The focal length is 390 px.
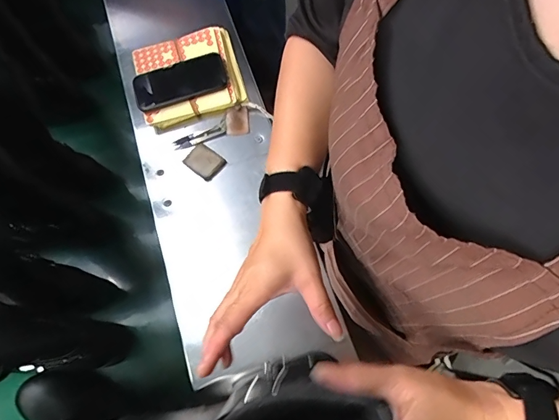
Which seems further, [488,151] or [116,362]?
[116,362]

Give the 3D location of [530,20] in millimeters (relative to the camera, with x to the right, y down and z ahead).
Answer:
(106, -80, 166)

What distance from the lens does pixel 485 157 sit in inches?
7.51

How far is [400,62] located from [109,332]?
573 millimetres

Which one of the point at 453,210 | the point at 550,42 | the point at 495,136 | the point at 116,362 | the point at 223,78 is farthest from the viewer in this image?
the point at 223,78

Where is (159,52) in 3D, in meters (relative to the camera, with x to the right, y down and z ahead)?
(-0.232, -0.303, 0.765)

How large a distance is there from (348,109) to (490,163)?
9.5 centimetres

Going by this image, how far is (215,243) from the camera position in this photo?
660 mm

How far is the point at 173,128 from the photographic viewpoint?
2.401 feet

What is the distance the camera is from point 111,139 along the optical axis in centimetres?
93.2

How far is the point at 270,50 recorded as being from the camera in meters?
1.343

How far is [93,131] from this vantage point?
866mm

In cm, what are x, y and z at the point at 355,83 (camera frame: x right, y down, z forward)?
(4.7, -7.9, 24.6)

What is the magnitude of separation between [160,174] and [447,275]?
56.6 cm

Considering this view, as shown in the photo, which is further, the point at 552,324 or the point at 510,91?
the point at 552,324

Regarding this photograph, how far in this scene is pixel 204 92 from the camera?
2.349 ft

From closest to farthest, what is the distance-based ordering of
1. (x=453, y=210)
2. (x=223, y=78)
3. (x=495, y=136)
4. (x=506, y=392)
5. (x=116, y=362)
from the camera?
(x=495, y=136) → (x=453, y=210) → (x=506, y=392) → (x=116, y=362) → (x=223, y=78)

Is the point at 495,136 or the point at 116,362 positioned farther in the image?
the point at 116,362

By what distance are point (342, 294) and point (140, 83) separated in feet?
1.729

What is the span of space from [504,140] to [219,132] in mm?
586

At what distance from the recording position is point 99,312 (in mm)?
669

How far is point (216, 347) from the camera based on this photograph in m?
0.331

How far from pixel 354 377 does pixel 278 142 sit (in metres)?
0.233
